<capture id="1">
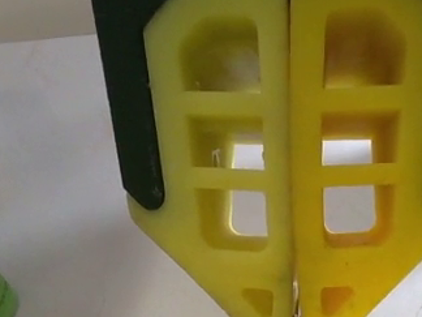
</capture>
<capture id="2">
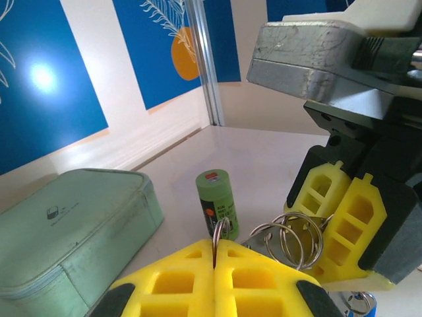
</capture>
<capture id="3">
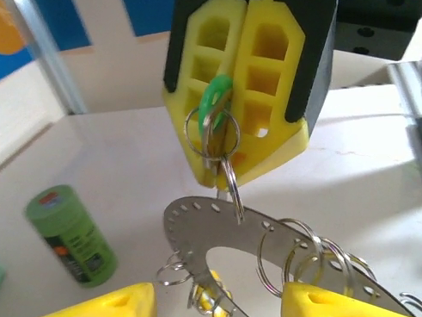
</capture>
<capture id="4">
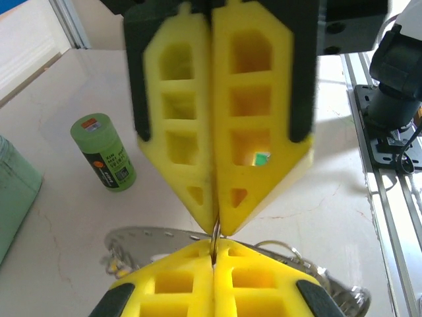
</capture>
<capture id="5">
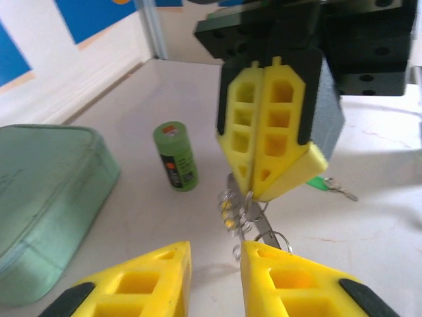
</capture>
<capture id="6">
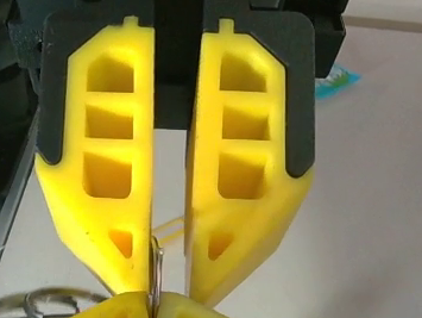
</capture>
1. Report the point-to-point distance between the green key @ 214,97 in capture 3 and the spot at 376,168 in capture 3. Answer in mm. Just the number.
364
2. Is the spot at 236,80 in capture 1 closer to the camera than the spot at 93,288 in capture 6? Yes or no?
yes
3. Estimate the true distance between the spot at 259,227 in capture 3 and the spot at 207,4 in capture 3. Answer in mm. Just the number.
73
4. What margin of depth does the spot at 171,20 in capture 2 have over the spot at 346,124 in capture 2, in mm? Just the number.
637
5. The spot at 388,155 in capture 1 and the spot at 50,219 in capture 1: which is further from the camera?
spot at 50,219 in capture 1
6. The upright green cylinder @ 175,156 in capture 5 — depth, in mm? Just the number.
368
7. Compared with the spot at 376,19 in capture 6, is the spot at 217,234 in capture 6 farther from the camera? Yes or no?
no
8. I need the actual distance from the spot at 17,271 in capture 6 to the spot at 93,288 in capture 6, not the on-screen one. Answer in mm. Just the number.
60
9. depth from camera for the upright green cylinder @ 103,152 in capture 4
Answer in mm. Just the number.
319
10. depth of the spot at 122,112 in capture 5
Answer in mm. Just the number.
619
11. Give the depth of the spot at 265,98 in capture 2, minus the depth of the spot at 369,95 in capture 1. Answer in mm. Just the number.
750
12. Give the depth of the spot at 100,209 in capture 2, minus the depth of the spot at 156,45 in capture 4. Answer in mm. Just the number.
318
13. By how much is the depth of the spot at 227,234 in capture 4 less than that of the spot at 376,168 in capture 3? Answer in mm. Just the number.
328
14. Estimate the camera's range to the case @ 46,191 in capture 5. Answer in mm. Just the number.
339
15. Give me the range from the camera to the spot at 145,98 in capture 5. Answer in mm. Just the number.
654
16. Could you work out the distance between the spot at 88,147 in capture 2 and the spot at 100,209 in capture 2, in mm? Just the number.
287
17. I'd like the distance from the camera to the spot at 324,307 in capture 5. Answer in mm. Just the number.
58
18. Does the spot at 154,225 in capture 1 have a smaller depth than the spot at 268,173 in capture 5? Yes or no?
yes
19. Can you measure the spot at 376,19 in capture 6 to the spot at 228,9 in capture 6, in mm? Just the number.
680
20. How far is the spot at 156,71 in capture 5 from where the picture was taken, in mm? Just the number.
755
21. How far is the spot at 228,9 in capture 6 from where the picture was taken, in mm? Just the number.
115
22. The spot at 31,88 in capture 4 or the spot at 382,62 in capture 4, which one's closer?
spot at 382,62 in capture 4
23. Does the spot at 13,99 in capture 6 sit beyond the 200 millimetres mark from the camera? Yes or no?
yes
